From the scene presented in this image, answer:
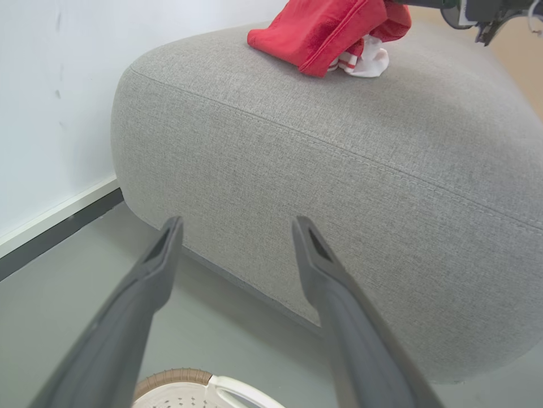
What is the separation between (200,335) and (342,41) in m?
0.42

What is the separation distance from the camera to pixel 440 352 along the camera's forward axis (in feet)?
0.93

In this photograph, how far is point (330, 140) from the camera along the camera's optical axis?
10.32 inches

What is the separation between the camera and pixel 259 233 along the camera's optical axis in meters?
0.30

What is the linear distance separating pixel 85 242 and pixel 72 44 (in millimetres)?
333

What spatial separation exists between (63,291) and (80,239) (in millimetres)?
112

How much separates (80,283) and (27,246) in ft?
0.37

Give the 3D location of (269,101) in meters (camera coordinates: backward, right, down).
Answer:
(-0.280, -0.002, -0.103)

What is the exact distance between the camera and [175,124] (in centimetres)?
29.9

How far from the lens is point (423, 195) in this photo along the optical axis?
9.65 inches

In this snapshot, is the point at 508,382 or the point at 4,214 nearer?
the point at 4,214

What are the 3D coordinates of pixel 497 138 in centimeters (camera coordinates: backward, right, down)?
(-27.4, 21.0, -6.1)

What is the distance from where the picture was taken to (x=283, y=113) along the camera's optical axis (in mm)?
274

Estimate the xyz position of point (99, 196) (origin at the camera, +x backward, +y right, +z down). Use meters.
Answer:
(-0.503, -0.340, -0.015)

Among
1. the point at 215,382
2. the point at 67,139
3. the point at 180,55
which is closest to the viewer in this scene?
the point at 215,382

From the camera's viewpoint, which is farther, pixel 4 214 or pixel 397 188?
pixel 4 214

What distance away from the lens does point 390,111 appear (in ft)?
0.91

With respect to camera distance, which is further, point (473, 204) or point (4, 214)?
point (4, 214)

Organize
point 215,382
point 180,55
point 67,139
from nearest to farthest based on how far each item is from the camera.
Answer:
point 215,382
point 180,55
point 67,139

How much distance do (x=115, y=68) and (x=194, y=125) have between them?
0.933 ft

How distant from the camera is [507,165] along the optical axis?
0.25 m

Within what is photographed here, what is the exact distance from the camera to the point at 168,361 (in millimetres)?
368

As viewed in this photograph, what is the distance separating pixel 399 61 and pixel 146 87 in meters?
0.32
